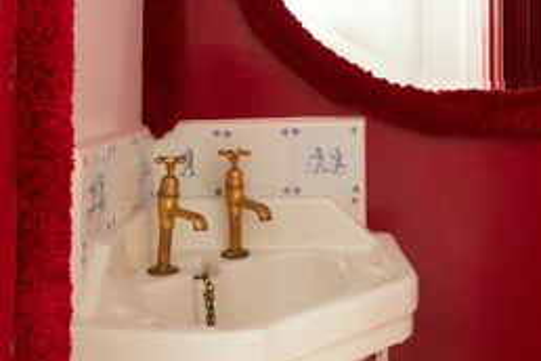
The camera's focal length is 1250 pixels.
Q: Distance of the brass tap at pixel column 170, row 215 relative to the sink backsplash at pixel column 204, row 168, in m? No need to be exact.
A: 0.2 m.
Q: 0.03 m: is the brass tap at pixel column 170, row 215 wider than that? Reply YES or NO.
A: YES.
